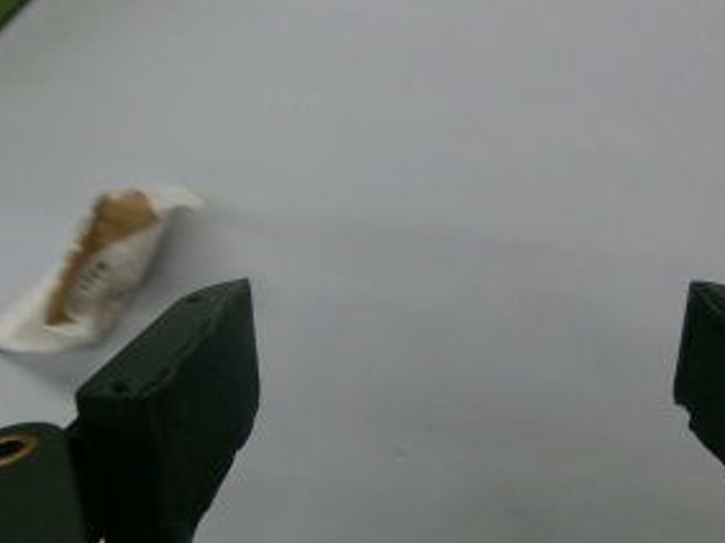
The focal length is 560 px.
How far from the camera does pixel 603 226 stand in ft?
0.57

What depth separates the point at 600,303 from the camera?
15.6cm

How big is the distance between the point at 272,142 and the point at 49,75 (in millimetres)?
94

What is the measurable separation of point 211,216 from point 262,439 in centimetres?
7.5

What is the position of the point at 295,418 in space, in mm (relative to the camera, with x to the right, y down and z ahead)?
(-16, 37, 142)

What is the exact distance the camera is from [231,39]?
0.23 metres

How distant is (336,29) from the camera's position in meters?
0.24

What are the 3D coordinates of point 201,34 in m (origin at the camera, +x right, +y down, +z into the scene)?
(-0.065, -0.097, 0.236)

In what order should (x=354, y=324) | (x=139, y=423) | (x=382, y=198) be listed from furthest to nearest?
(x=382, y=198) → (x=354, y=324) → (x=139, y=423)

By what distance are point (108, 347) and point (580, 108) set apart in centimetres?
17.8

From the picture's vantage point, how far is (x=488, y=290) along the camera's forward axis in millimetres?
161

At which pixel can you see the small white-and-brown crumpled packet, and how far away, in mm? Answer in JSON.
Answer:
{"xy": [90, 270], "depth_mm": 145}

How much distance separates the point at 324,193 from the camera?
18.5 cm

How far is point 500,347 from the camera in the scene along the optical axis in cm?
15.0

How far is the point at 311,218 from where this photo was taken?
0.18 metres

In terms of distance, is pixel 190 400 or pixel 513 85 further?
pixel 513 85

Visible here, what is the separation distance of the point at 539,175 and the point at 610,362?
0.07m

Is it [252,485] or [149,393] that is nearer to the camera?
[149,393]
